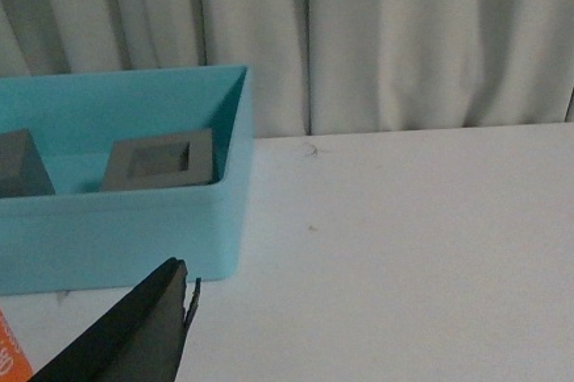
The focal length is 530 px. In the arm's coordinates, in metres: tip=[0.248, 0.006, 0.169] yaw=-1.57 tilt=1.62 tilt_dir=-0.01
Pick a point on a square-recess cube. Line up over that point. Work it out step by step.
Square-recess cube: pixel (178, 158)
Going straight down, the gripper lands: below the image
Offset right in the image: about -0.152 m
Offset up in the image: about 0.329 m
Image right, in the arm's axes = (cos(yaw), sin(yaw)) = (cos(-1.57), sin(-1.57)) = (0.001, -1.000)
Image up, in the arm's axes = (-sin(yaw), cos(yaw)) = (1.000, 0.001)
Move = offset right * image right + offset up * image up = -0.152 * (0.001, -1.000) + 0.329 * (1.000, 0.001) = (0.329, 0.152) m
New position = tip + move = (0.248, 0.006) + (0.329, 0.152) = (0.577, 0.158) m
Length of the move = sqrt(0.329^2 + 0.152^2) = 0.362 m
Already lined up (within 0.02 m)? 0.362 >= 0.02, so no
